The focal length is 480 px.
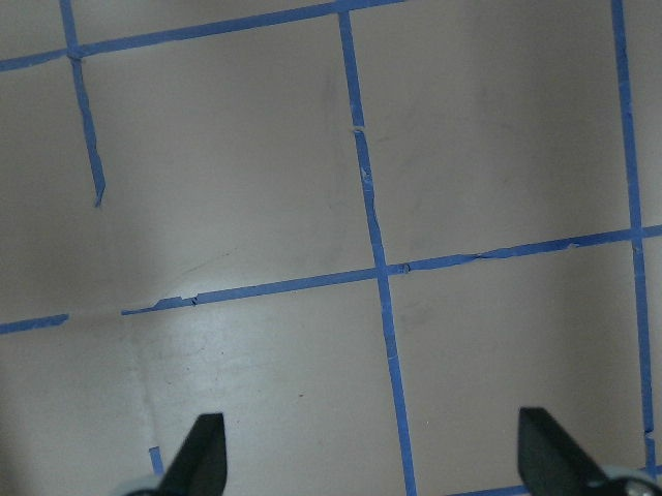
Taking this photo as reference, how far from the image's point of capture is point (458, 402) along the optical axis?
1.530 ft

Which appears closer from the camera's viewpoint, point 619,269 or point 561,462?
point 561,462

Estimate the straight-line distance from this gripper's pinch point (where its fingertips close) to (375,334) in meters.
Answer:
0.30

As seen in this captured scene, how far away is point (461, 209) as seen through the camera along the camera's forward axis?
1.449 feet

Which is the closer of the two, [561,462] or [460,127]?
[561,462]

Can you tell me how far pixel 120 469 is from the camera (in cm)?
48.0

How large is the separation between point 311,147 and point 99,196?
7.93 inches

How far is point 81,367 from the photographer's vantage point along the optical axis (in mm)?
466

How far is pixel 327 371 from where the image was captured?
0.46 meters

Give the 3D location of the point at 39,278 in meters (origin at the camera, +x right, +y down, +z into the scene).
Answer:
(-0.278, 0.029, 0.455)

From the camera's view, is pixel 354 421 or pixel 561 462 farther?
pixel 354 421

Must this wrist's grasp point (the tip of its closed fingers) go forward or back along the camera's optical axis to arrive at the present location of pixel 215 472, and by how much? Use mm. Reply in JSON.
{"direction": "back", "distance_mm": 27}

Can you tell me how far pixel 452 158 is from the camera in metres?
0.44

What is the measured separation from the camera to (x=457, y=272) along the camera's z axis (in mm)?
450

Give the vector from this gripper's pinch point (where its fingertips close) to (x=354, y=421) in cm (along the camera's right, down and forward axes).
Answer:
(0.9, 11.2, 31.0)

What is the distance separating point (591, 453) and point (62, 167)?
57.4 centimetres

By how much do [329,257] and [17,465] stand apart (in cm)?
38.1

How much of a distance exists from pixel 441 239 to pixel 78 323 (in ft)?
1.16

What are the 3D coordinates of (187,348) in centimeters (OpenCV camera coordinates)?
(-14.0, 9.7, 46.3)

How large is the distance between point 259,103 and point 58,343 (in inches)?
11.80

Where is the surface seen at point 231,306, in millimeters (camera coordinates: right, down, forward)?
(-97, 55, 457)

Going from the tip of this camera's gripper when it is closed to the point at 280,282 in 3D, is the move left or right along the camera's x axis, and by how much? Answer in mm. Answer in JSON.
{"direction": "left", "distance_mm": 61}

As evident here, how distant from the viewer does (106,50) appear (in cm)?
42.7

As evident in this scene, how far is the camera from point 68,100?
1.422ft

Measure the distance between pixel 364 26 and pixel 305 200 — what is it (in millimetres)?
162
